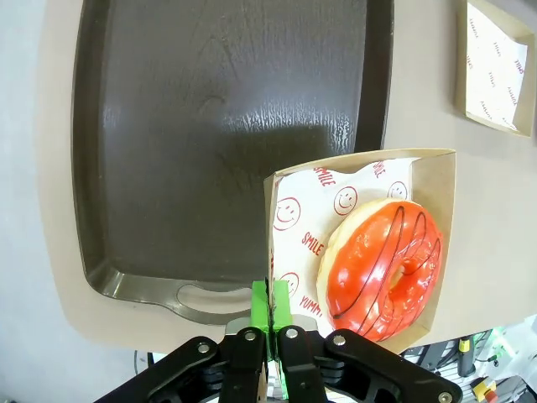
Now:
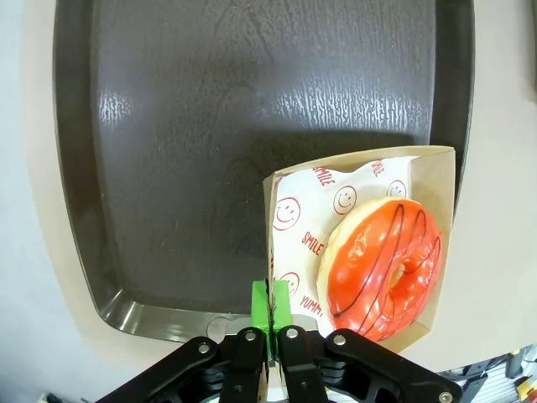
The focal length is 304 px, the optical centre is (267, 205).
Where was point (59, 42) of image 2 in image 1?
[79, 52]
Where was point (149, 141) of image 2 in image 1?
[143, 136]
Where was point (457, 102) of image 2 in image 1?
[376, 113]
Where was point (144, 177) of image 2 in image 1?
[136, 164]
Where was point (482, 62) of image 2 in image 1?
[403, 83]
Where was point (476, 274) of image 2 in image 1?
hidden
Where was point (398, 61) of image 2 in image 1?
[332, 83]
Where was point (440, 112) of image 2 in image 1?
[364, 121]
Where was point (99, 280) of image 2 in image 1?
[90, 249]
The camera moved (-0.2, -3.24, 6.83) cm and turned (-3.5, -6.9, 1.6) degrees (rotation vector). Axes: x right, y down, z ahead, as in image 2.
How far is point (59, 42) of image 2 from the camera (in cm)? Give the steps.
In image 1: (79, 52)
Lens distortion: too large to triangulate
Depth ≈ 15.3 cm
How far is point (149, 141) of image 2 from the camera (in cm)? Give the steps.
In image 1: (143, 136)
Lens distortion: too large to triangulate
Depth ≈ 20.3 cm
